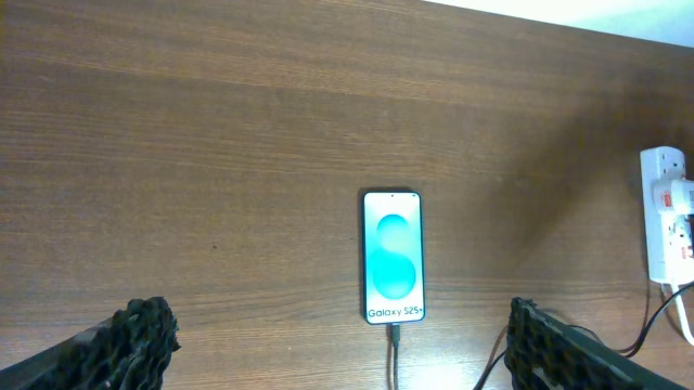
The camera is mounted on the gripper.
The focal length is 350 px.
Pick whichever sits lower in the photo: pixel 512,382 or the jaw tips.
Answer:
pixel 512,382
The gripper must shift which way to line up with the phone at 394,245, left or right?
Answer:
right
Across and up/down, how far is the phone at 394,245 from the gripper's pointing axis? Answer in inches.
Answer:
2 in right; 7 in down
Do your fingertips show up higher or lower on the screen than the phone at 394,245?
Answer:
lower
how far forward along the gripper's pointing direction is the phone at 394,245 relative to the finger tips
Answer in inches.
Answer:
about 11 in
